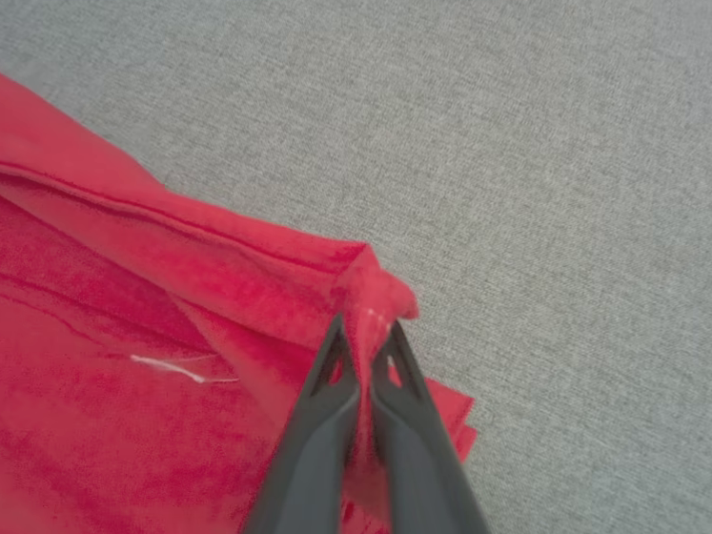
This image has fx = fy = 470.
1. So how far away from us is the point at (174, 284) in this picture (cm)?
approximately 15.9 centimetres
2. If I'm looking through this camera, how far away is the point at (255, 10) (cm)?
approximately 21.6 centimetres
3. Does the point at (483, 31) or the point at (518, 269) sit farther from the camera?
the point at (483, 31)
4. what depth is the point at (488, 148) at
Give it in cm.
approximately 19.6 centimetres
